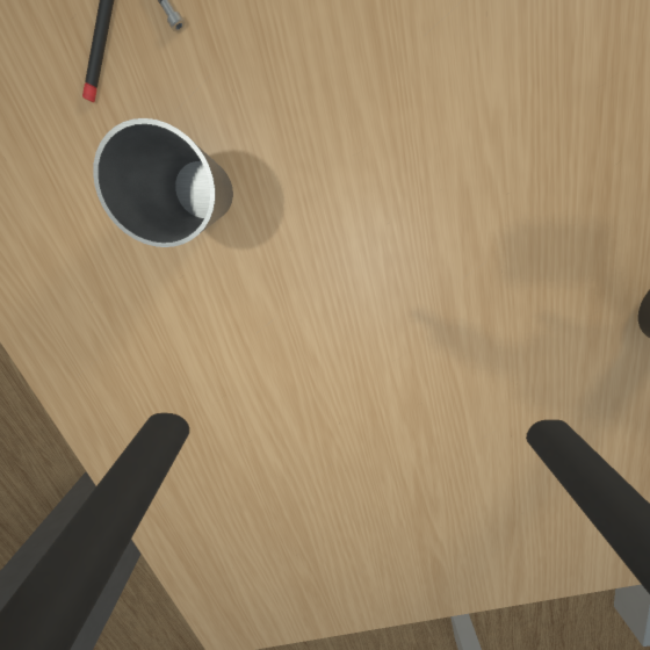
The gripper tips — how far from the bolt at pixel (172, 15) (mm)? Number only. 350
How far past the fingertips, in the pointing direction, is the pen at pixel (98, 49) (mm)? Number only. 270
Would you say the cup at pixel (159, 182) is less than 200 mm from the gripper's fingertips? No.
